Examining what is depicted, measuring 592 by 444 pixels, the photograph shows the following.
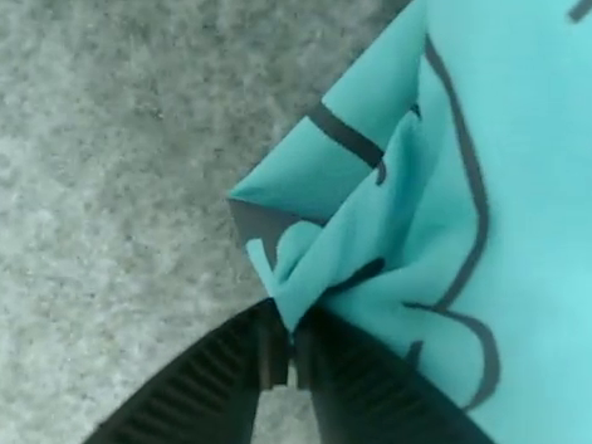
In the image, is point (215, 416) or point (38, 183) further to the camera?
point (38, 183)

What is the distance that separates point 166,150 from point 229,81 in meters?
0.022

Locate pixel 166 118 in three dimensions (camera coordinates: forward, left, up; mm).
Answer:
(133, 30, 24)

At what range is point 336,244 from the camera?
0.115m

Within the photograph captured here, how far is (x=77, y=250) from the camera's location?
144 millimetres

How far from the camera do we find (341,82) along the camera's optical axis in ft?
0.377

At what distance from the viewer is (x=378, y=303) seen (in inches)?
4.68

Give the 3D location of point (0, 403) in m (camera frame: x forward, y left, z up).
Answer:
(0.159, 0.080, -0.049)

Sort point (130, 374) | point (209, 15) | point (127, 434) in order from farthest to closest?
point (130, 374) → point (209, 15) → point (127, 434)

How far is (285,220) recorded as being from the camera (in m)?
0.123

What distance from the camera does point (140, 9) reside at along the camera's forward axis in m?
0.127

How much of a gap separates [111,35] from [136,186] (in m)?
0.034

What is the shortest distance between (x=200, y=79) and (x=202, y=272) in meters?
0.047

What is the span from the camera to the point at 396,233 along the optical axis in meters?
0.117

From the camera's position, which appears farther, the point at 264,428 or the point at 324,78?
the point at 264,428

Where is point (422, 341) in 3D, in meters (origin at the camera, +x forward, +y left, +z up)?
(0.114, -0.026, -0.024)

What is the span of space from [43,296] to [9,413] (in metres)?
0.038

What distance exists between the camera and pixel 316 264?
116mm

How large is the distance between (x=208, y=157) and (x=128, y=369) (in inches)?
2.41

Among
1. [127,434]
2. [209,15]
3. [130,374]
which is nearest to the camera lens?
[127,434]

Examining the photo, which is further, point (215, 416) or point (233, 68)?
point (233, 68)

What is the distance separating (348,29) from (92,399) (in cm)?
11.6

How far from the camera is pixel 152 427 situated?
9.1cm
